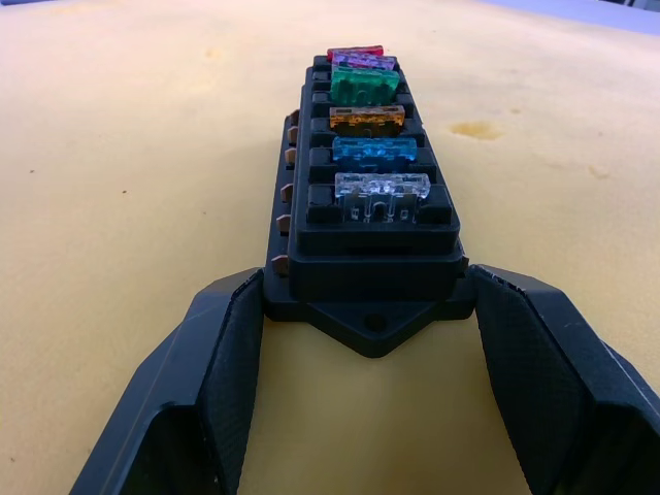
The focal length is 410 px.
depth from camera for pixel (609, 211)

0.140 m

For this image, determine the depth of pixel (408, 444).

0.080 m

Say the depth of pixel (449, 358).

0.097 m

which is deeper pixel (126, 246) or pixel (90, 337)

pixel (126, 246)

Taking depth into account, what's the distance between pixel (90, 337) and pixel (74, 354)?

0.005 m

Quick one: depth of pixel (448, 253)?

0.090 m

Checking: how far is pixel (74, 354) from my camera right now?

0.091 m

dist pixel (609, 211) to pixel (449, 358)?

0.091 m

